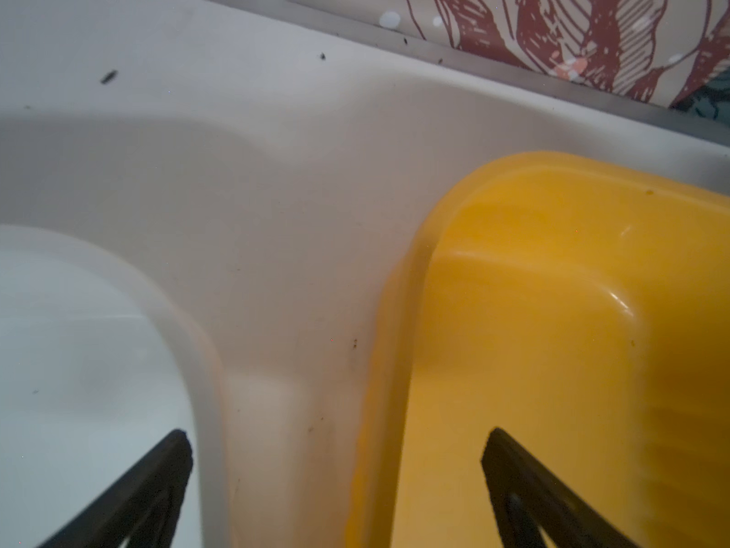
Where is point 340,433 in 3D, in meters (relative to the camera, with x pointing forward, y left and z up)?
(0.133, 0.011, -0.064)

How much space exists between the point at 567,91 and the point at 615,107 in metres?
0.037

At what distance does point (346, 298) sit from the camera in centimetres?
14.2

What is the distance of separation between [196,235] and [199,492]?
0.322 ft

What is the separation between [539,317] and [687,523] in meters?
0.096

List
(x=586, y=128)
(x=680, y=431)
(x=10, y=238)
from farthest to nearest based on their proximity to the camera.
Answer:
(x=586, y=128), (x=680, y=431), (x=10, y=238)

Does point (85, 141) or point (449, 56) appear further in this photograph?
point (449, 56)

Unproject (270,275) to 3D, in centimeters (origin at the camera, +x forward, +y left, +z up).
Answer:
(13.5, 4.3, 0.0)

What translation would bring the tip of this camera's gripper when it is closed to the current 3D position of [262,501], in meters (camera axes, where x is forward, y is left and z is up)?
(0.028, 0.032, -0.037)

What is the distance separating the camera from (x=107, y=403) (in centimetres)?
11.3

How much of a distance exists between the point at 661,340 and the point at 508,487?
0.415 feet

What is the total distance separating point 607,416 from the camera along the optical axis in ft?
0.520

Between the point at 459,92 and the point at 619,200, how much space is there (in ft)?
0.320

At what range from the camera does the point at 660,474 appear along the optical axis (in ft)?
0.505

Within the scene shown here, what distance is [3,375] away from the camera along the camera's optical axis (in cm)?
10.6

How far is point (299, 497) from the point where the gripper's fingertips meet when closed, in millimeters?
52

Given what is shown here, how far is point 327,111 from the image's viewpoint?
15.2cm

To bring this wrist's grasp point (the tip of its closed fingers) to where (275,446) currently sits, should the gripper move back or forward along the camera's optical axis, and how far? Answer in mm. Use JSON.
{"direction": "forward", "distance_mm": 32}

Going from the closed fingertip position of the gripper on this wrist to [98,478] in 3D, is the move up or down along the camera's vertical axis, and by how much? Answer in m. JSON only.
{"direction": "down", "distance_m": 0.025}

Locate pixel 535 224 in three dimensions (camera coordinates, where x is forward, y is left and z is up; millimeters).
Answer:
(131, -67, 19)

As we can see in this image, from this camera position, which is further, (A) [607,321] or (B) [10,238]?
(A) [607,321]

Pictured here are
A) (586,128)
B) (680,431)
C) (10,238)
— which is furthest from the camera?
(586,128)

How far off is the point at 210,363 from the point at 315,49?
15.2 cm

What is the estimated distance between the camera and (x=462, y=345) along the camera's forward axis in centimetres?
14.7

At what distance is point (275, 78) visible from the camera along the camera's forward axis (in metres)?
0.148

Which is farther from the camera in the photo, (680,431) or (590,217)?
(680,431)

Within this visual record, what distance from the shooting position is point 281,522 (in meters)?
0.124
